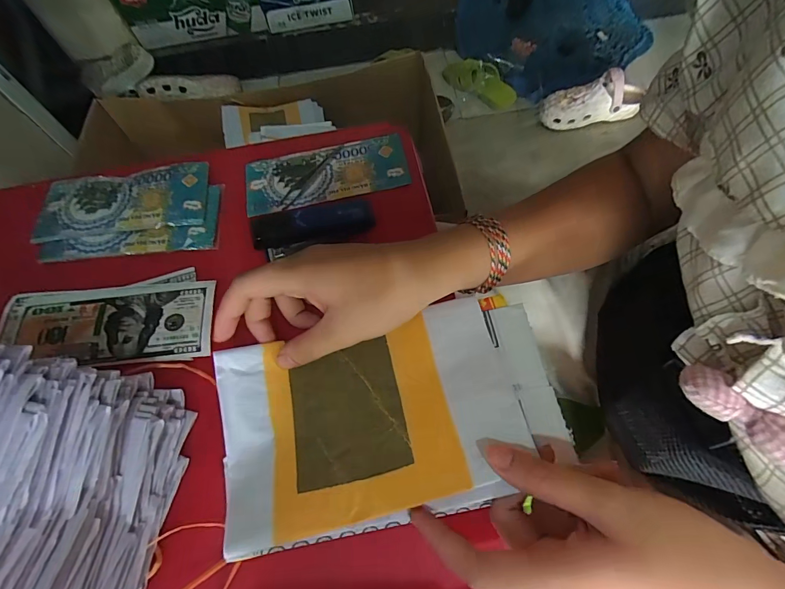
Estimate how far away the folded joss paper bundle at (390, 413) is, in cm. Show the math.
Opposite edges: (222, 461), (553, 390)
Actual size ~ 21.9 cm
Apparent size = sqrt((553 - 222)**2 + (461 - 390)**2) = 339 px
Focal length ~ 390 px
Depth = focal length * actual size / apparent size = 390 * 21.9 / 339 = 25.2 cm
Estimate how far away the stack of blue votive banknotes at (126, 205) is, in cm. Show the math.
Opposite edges: (36, 221), (220, 205)
Actual size ~ 16.1 cm
Apparent size = sqrt((220 - 36)**2 + (221 - 205)**2) = 185 px
Depth = focal length * actual size / apparent size = 390 * 16.1 / 185 = 33.9 cm
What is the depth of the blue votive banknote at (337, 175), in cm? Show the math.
Opposite edges: (245, 190), (406, 157)
Actual size ~ 14.7 cm
Apparent size = sqrt((406 - 245)**2 + (190 - 157)**2) = 164 px
Depth = focal length * actual size / apparent size = 390 * 14.7 / 164 = 35.0 cm
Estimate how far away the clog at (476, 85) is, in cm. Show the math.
Opposite edges: (448, 64), (516, 100)
Actual size ~ 21.2 cm
Apparent size = sqrt((516 - 448)**2 + (100 - 64)**2) = 77 px
Depth = focal length * actual size / apparent size = 390 * 21.2 / 77 = 107.4 cm
